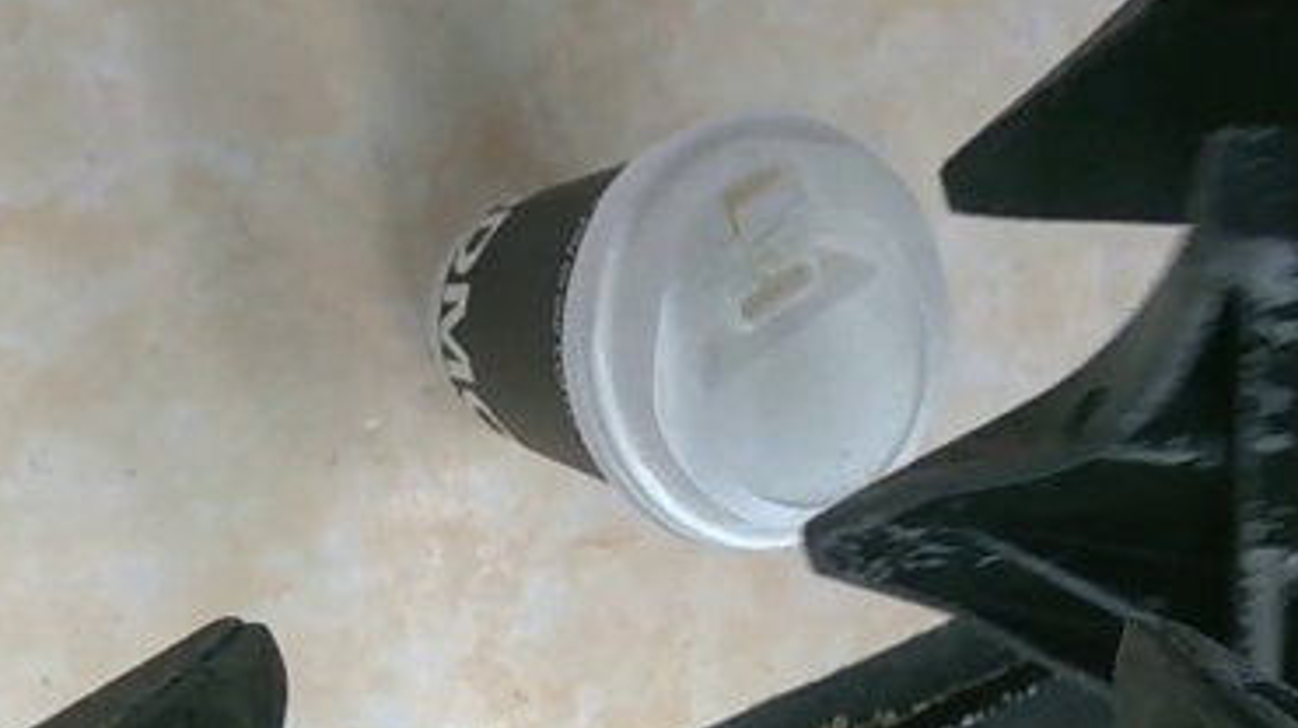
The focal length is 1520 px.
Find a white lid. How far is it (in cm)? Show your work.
Position in the image: (757, 292)
Opposite edges: (703, 540), (808, 119)
Size in pixels = √((808 - 703)² + (540 - 119)²) = 434 px
Real size ≈ 8.7 cm
Depth = focal length · real size / size in pixels = 1520 · 8.7 / 434 = 30.5 cm
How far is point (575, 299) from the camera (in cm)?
29.5
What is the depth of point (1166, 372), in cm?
17.5
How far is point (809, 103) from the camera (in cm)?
44.5
